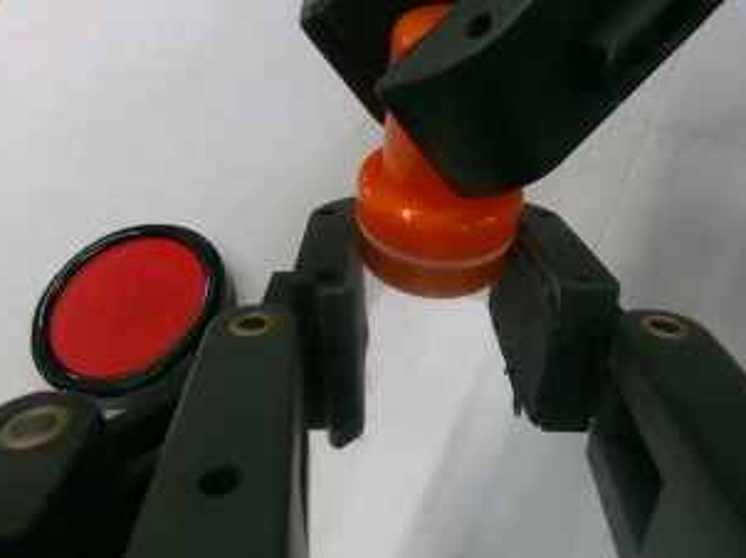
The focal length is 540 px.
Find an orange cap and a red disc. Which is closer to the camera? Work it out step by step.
Orange cap: pixel (438, 235), depth: about 8.1 cm
Red disc: pixel (129, 302), depth: about 18.4 cm
Depths: 8.1 < 18.4
Closer: orange cap
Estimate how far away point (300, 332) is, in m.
0.07
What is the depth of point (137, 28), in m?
0.30
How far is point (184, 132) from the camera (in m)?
0.25
